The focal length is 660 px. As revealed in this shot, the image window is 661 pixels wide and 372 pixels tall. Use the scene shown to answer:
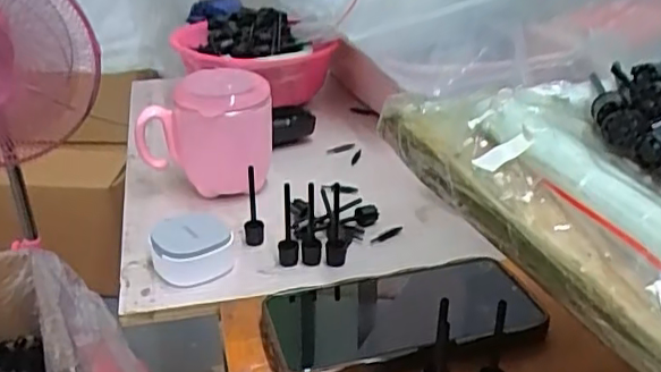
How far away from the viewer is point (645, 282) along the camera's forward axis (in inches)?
7.82

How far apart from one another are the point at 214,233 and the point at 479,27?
27.2 cm

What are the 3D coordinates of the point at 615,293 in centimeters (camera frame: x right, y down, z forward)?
(8.7, 3.3, 20.2)

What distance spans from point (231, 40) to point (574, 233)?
543mm

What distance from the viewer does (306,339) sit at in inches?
20.21

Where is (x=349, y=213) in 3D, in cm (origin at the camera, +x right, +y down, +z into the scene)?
(1.5, 2.2, 52.4)

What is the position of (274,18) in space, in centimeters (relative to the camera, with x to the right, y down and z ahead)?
(-6.0, -18.1, 71.3)

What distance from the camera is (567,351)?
0.380 m

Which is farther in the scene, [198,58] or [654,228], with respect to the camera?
[198,58]

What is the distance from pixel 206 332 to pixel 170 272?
0.908m

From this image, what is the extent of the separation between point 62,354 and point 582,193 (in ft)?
2.317

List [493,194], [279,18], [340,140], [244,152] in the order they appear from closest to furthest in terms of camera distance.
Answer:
[493,194] → [244,152] → [340,140] → [279,18]

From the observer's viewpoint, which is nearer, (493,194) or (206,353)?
(493,194)

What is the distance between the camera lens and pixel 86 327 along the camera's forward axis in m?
1.010

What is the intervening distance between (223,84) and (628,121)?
343 mm

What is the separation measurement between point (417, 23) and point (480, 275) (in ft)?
0.596

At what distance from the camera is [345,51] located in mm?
711

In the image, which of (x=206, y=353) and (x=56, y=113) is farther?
(x=206, y=353)

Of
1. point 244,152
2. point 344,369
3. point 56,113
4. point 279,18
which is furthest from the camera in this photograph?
point 56,113

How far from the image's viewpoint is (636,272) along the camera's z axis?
0.667 feet

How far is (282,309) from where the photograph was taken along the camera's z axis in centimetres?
49.2

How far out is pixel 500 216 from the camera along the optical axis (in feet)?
0.842

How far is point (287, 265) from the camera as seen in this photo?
0.474 metres
